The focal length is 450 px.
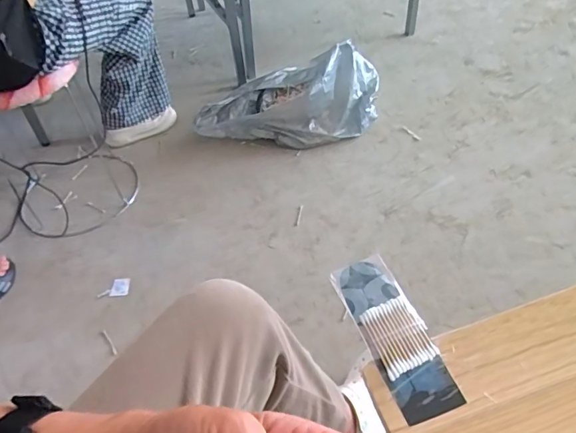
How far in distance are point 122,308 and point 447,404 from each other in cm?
89.2

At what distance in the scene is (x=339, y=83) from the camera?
1.40 m

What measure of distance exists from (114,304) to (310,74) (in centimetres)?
95.3

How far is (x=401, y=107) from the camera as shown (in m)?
1.57

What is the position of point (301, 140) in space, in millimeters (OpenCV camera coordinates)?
(44, -244, 1453)

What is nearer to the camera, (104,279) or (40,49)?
(40,49)

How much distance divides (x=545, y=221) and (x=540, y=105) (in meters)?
0.52

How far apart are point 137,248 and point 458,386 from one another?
3.245 ft

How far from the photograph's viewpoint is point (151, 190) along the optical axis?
1364 mm

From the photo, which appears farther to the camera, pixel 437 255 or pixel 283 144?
pixel 283 144

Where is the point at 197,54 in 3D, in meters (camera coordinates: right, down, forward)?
(-0.367, -0.657, 1.830)

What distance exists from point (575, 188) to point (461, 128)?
378mm

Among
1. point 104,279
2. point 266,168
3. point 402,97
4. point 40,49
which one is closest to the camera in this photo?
point 40,49

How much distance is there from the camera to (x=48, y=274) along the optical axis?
116.2cm

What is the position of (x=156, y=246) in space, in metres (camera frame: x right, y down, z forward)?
(-0.359, 0.081, 1.229)

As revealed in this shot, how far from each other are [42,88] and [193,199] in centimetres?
50.1

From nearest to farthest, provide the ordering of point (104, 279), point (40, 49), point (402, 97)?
1. point (40, 49)
2. point (104, 279)
3. point (402, 97)

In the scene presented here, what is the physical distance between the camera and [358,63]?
141.3 cm

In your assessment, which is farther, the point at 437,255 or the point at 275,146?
the point at 275,146

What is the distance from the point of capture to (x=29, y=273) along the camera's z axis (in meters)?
1.16

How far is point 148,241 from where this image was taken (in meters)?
1.24

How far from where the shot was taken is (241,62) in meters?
1.64

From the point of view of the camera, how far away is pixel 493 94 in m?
1.57
